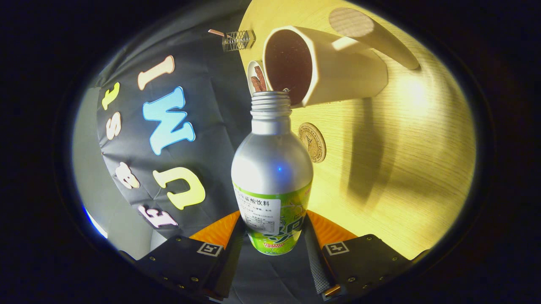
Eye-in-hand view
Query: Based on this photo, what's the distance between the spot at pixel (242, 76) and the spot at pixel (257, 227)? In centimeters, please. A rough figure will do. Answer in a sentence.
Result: The 3D distance between the spot at pixel (242, 76) and the spot at pixel (257, 227) comes to 77 cm.
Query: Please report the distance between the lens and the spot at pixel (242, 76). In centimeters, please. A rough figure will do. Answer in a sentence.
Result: The distance from the camera to the spot at pixel (242, 76) is 61 cm.
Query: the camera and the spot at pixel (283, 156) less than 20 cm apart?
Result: Yes.
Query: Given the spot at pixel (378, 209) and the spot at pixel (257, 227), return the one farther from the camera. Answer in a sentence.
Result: Comparing how far the spot at pixel (378, 209) and the spot at pixel (257, 227) are from the camera, the farther is the spot at pixel (378, 209).
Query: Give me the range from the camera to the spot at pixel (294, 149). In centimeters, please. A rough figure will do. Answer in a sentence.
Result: The depth of the spot at pixel (294, 149) is 9 cm.
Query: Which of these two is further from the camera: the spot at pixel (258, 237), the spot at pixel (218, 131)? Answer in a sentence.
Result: Comparing the spot at pixel (258, 237) with the spot at pixel (218, 131), the object at greater depth is the spot at pixel (218, 131).
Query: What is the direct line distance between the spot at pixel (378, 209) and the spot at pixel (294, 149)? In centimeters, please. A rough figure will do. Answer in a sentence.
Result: Measured point to point, the spot at pixel (378, 209) and the spot at pixel (294, 149) are 23 cm apart.
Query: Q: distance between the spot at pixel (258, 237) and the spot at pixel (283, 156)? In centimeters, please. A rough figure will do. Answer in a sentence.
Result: The distance from the spot at pixel (258, 237) to the spot at pixel (283, 156) is 10 cm.
